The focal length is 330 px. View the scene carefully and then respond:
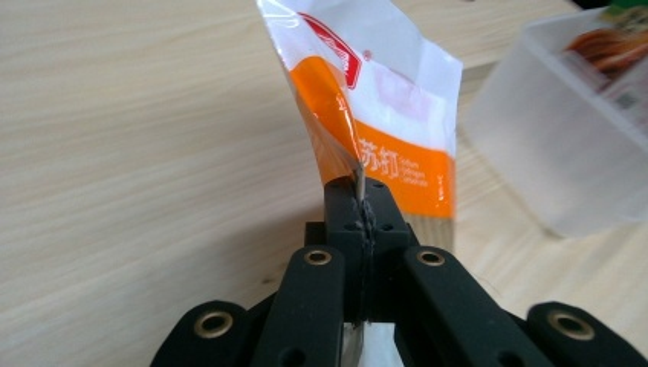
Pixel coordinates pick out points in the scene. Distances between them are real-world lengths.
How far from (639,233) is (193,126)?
37.2 centimetres

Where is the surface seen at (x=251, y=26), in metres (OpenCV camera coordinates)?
(-0.064, -0.139, 0.293)

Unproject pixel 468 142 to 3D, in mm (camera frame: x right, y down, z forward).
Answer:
(123, -35, 283)

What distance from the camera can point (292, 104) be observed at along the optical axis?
0.838 ft

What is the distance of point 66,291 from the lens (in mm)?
152

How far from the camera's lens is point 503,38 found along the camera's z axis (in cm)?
41.4

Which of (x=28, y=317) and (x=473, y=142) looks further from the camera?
(x=473, y=142)

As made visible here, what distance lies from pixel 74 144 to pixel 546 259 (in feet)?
1.05

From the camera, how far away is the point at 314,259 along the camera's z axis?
75 millimetres

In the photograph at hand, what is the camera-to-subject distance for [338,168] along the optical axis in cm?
12.6

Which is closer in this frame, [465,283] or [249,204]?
[465,283]

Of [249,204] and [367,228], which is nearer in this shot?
[367,228]

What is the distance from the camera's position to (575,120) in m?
0.20

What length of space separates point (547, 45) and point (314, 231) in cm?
28.9

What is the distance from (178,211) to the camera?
0.611ft

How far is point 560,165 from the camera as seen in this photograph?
0.22 metres

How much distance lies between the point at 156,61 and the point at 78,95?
2.25 inches
